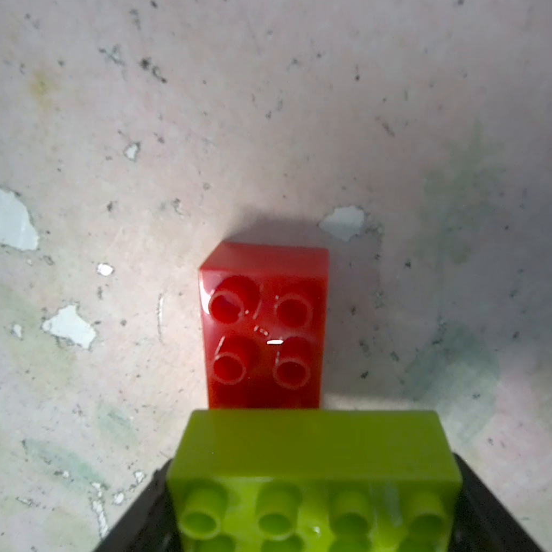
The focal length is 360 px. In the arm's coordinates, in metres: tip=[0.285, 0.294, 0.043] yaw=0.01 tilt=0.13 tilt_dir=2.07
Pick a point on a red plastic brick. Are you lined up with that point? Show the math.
Red plastic brick: at (263, 326)
Going straight down, the gripper lands at: (305, 469)
Offset right in the image ~ -0.010 m
Offset up in the image ~ 0.038 m
Image right, in the arm's axes = (cos(yaw), sin(yaw)) = (cos(0.01), sin(0.01)) = (1.000, 0.010)
Image up, in the arm's axes = (-sin(yaw), cos(yaw)) = (-0.010, 1.000)
Move = offset right * image right + offset up * image up = -0.010 * (1.000, 0.010) + 0.038 * (-0.010, 1.000) = (-0.010, 0.038) m
New position = tip + move = (0.285, 0.294) + (-0.010, 0.038) = (0.275, 0.332) m
Length of the move = sqrt((-0.010)**2 + 0.038**2) = 0.039 m
Lined up (within 0.02 m)? 0.039 >= 0.02, so no
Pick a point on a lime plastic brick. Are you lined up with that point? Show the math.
Lime plastic brick: at (314, 488)
Going straight down, the gripper lands at: (305, 469)
Offset right in the image ~ 0.003 m
Offset up in the image ~ 0.020 m (measured parallel to the ground, though from here the point appears below the landing spot)
Image right, in the arm's axes = (cos(yaw), sin(yaw)) = (cos(0.01), sin(0.01)) = (1.000, 0.010)
Image up, in the arm's axes = (-sin(yaw), cos(yaw)) = (-0.010, 1.000)
Move = offset right * image right + offset up * image up = 0.003 * (1.000, 0.010) + 0.020 * (-0.010, 1.000) = (0.003, 0.020) m
New position = tip + move = (0.285, 0.294) + (0.003, 0.020) = (0.288, 0.314) m
Length of the move = sqrt(0.003**2 + 0.020**2) = 0.02022 m
Lined up (within 0.02 m)? 0.02022 >= 0.02, so no
